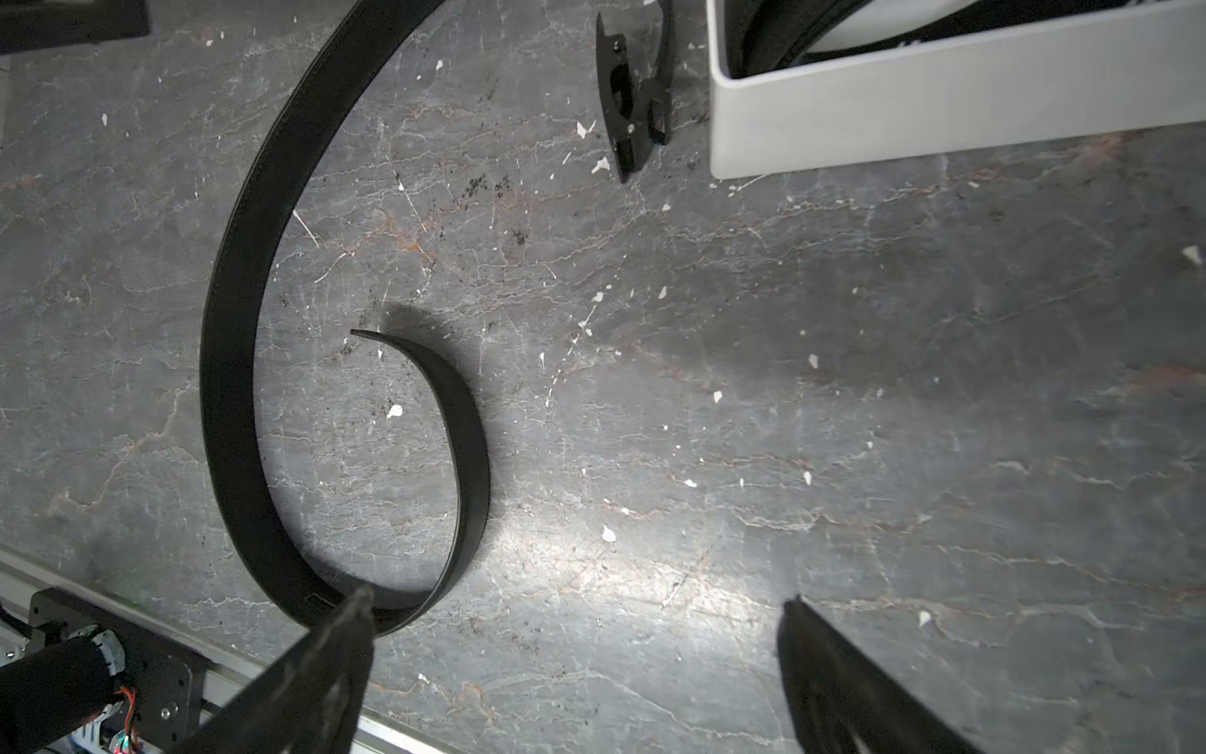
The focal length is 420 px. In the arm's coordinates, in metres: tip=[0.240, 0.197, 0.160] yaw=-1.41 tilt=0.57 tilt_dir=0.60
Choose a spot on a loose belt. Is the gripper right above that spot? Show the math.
Loose belt: at (227, 391)
Where the gripper would land: (657, 486)
Gap right in the image: about -0.310 m
Gap up in the image: about 0.049 m
Image right, in the arm's axes = (cos(yaw), sin(yaw)) = (cos(-1.41), sin(-1.41)) = (0.160, -0.987)
Image up, in the arm's axes = (-sin(yaw), cos(yaw)) = (0.987, 0.160)
Move = gap right * image right + gap up * image up = -0.310 * (0.160, -0.987) + 0.049 * (0.987, 0.160) = (-0.001, 0.314) m
Goal = tip + move = (0.240, 0.197) + (-0.001, 0.314) = (0.239, 0.511) m
Distance to move = sqrt((-0.001)^2 + 0.314^2) = 0.314 m
Lined up (within 0.02 m)? 0.314 >= 0.02, so no
